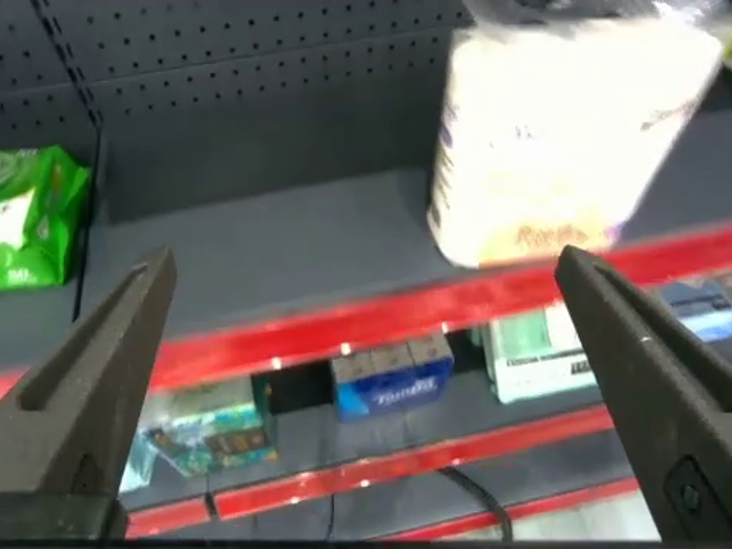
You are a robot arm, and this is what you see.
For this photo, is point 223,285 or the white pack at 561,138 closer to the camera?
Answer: white pack at 561,138
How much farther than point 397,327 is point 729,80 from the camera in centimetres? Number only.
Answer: 16.7
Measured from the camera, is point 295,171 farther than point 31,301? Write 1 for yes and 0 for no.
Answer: 1
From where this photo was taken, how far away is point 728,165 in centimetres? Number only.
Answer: 46.6
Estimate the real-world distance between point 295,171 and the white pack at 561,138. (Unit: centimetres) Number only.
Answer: 25.3
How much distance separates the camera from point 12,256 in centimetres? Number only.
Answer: 36.7
